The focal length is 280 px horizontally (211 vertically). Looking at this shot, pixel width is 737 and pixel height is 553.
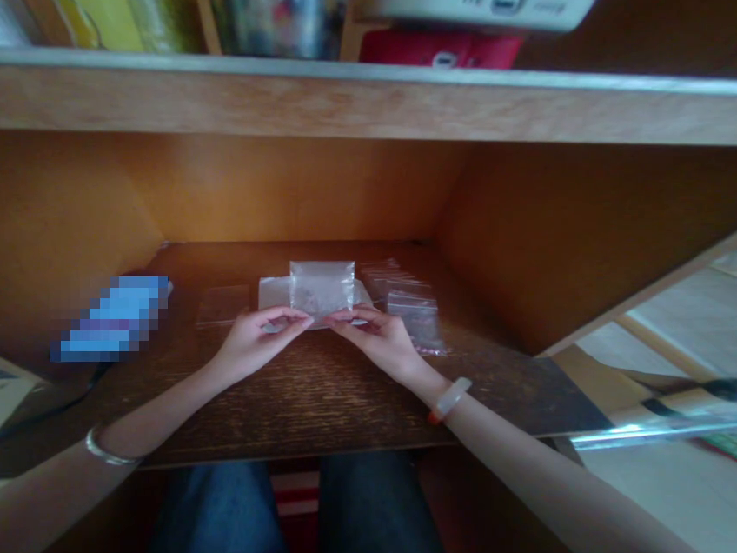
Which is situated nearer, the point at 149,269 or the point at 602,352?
the point at 149,269

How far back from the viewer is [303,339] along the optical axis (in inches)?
14.09

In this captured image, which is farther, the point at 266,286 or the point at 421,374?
the point at 266,286

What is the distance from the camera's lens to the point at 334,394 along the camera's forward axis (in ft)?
1.011

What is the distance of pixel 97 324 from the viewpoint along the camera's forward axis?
281 millimetres

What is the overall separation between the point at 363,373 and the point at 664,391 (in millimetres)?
462

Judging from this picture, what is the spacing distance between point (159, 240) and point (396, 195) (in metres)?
0.469

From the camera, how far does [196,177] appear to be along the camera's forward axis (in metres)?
0.416

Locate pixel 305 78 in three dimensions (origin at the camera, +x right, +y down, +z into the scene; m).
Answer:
(-0.023, -0.095, 0.095)

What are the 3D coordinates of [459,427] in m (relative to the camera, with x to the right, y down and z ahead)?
(0.078, 0.179, 0.273)

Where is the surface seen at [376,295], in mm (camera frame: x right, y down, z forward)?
(9, 39, 454)

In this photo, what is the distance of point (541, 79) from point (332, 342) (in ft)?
1.128

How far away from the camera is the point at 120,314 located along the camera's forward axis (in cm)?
30.0

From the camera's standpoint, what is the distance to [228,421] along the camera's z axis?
0.869ft

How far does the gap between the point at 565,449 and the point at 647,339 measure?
28.1 cm

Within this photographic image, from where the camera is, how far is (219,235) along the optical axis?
20.59 inches

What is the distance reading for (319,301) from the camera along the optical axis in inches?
16.62

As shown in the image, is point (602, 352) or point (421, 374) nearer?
point (421, 374)

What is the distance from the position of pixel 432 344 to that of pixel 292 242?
15.07 inches

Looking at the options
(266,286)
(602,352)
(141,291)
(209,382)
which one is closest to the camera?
(209,382)

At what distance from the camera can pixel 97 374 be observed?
260 mm

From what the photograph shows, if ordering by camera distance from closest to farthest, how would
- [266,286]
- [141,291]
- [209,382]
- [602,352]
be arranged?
[209,382]
[141,291]
[266,286]
[602,352]

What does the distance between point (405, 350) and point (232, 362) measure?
0.171m
